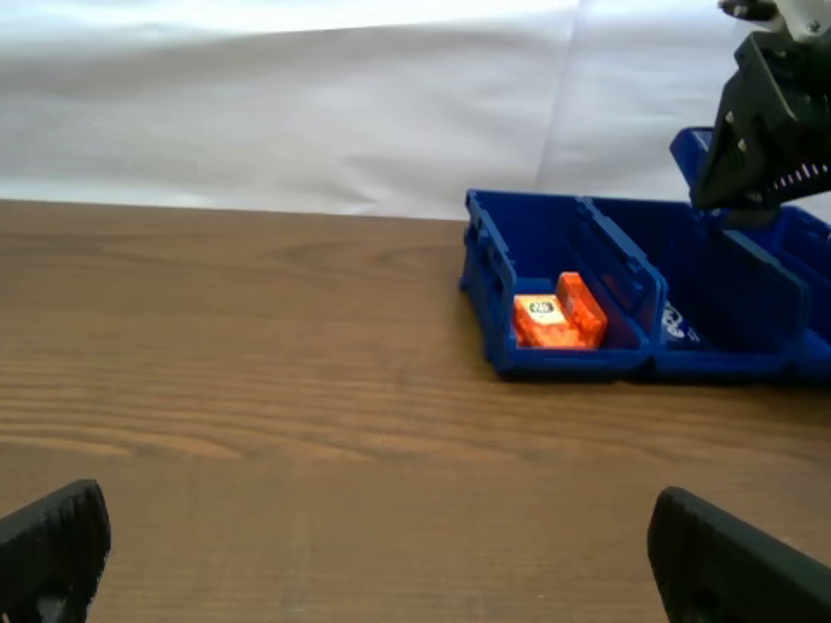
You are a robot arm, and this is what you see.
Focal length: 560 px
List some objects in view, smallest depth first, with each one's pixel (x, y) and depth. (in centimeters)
1. blue plastic bin: [748, 312]; 39.8 cm
2. orange small box: [572, 317]; 40.0 cm
3. blue plastic bin: [515, 243]; 48.7 cm

